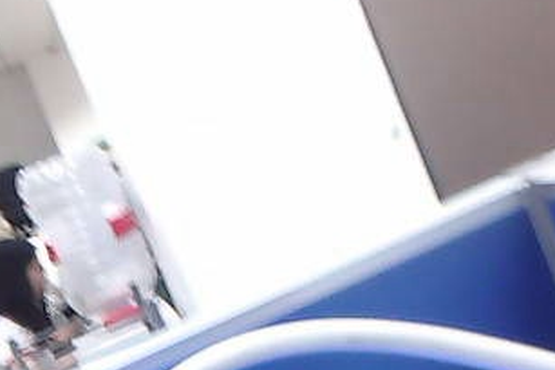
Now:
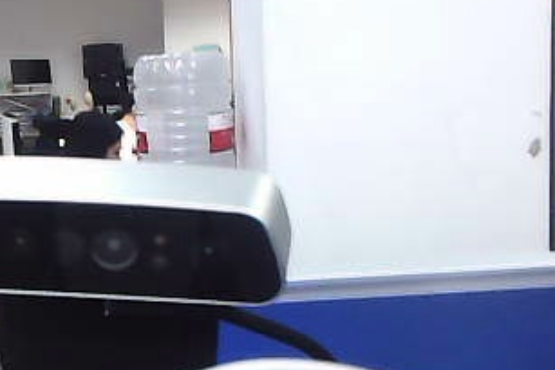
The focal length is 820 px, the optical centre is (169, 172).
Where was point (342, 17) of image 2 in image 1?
[185, 76]
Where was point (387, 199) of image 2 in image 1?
[288, 222]
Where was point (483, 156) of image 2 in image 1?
[356, 153]
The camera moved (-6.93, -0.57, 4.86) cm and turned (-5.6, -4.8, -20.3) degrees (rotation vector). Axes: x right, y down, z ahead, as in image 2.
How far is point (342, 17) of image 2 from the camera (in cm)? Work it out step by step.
In image 1: (185, 76)
Lens distortion: small
With the camera's turn undone = (185, 76) rotated by (5.6, 4.8, 20.3) degrees = (301, 18)
Parallax in x = 301 - 342 = -41 px
Pixels from centre = 301 - 169 = 132 px
Depth = (focal length * move right - pixels from centre * move ahead) / parallax = (820 * (-6.93) - 132 * 4.86) / (-41) = (-5682.6 - 641.52) / (-41) = -6324.12 / (-41) = 154.2 cm
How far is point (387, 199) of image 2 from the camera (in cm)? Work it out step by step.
In image 1: (288, 222)
Lens distortion: small
With the camera's turn undone = (288, 222) rotated by (5.6, 4.8, 20.3) degrees = (346, 194)
Parallax in x = 346 - 387 = -41 px
Pixels from centre = 346 - 169 = 177 px
Depth = (focal length * move right - pixels from centre * move ahead) / parallax = (820 * (-6.93) - 177 * 4.86) / (-41) = (-5682.6 - 860.22) / (-41) = -6542.82 / (-41) = 159.6 cm
